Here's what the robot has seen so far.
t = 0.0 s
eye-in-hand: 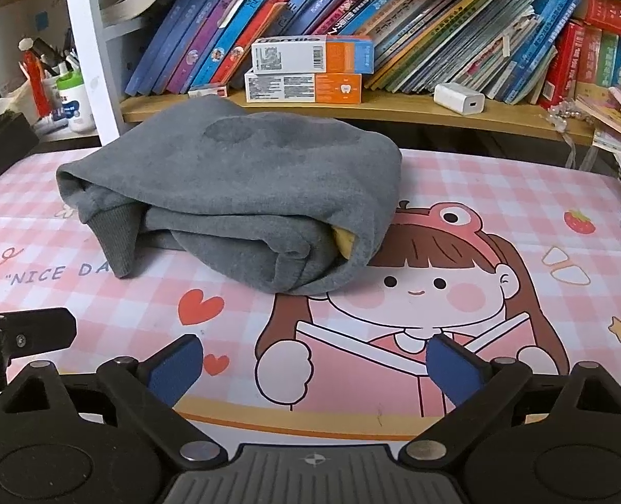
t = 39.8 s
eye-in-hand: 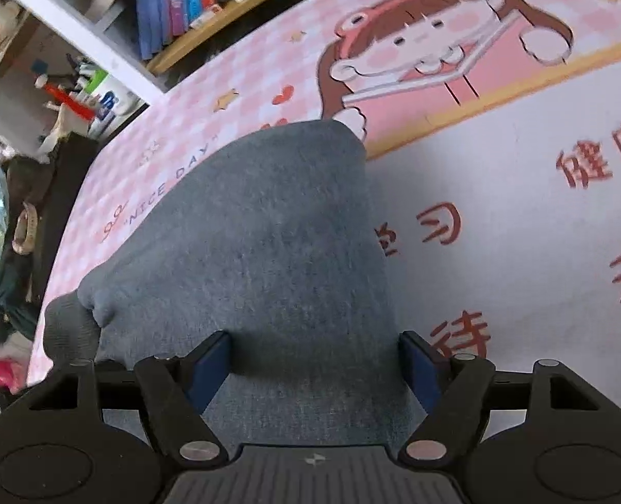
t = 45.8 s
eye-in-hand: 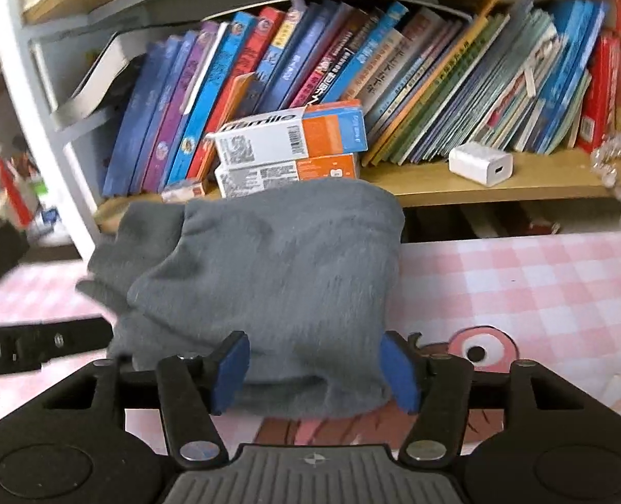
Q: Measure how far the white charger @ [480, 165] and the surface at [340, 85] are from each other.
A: Roughly 6.2 inches
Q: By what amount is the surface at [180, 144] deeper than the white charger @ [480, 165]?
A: Roughly 4.3 inches
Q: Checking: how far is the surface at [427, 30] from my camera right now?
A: Roughly 12.7 inches
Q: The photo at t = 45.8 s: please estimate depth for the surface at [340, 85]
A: Roughly 14.2 inches
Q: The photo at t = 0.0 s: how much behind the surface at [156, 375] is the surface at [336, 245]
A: Roughly 6.3 inches
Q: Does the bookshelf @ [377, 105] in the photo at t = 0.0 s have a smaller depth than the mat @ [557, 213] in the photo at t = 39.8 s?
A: No
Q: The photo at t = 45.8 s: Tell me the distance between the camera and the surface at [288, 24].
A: Roughly 13.3 inches
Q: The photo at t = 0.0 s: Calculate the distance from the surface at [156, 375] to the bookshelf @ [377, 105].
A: Roughly 16.6 inches
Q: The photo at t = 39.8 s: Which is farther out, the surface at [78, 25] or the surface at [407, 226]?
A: The surface at [78, 25]
